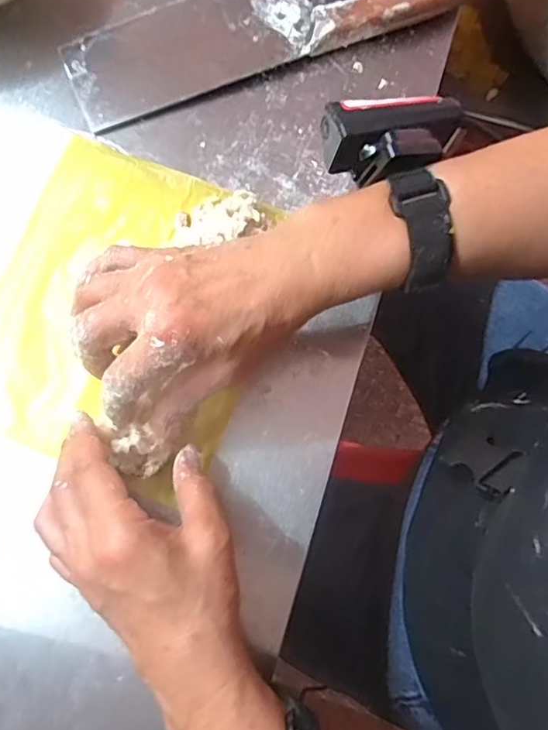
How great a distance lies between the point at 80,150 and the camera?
374 mm

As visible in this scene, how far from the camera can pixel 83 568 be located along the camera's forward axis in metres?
0.261

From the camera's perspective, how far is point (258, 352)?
285 mm

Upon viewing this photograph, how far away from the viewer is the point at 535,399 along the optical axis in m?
0.395

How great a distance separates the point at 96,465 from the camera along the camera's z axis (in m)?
0.278

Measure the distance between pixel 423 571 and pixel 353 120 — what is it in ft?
0.900

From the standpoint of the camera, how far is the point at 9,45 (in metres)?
0.396

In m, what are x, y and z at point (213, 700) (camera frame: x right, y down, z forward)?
(-0.029, 0.153, 0.253)

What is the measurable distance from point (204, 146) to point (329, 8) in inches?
5.26

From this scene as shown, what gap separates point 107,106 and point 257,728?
393 millimetres

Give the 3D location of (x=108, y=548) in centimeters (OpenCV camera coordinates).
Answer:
(-7.8, 8.5, 25.3)

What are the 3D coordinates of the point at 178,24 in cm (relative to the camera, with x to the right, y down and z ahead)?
(-7.3, -25.1, 40.7)

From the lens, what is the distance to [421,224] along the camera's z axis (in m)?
0.280

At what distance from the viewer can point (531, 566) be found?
0.733ft

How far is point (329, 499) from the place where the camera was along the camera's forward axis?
1.639 ft

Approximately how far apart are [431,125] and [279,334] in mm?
136

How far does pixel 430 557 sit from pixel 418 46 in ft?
1.209
